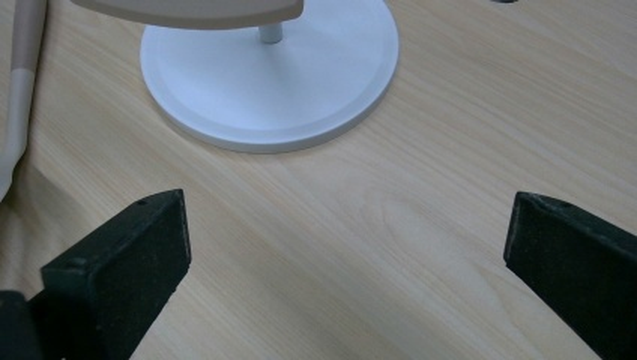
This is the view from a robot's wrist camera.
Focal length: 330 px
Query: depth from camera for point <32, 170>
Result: about 22.4 cm
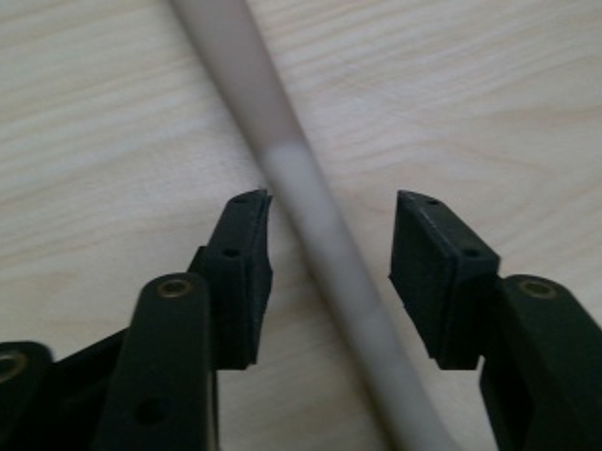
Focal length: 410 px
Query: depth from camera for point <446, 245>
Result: about 7.7 cm
